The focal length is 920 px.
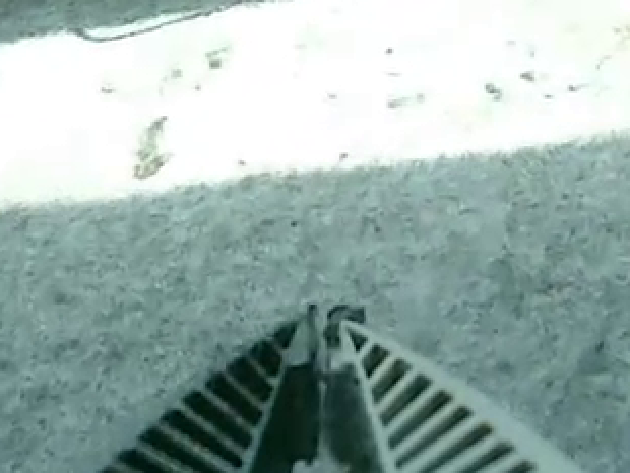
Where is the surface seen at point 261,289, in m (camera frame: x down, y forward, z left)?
(0.016, 0.274, 0.016)

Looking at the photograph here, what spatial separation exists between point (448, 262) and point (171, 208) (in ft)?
0.30

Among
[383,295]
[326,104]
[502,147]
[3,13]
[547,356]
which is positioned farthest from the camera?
[3,13]

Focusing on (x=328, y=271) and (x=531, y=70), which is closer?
(x=328, y=271)

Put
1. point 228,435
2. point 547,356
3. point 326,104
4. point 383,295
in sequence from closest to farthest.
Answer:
point 228,435 → point 547,356 → point 383,295 → point 326,104

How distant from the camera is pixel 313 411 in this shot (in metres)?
0.12

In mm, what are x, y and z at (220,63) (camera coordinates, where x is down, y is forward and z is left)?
(-63, 336, 35)

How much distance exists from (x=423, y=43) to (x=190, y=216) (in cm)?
10.5

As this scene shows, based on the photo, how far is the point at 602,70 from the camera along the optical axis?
301 mm

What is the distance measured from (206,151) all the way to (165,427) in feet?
0.70

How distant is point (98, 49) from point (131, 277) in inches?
4.34

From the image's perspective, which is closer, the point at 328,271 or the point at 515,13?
the point at 328,271

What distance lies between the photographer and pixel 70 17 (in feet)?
1.20

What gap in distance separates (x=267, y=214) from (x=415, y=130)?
57 mm

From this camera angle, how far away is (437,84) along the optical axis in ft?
1.02

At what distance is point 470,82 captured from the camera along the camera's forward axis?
30.9 centimetres

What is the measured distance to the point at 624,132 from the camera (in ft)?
0.93

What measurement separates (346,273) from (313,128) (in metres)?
0.06

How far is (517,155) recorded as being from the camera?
0.29m

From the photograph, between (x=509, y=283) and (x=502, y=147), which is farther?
(x=502, y=147)

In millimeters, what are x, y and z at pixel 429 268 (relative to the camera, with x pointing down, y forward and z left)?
(10, 267, -34)

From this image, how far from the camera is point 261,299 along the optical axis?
27.2 cm

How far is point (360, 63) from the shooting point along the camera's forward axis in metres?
0.32
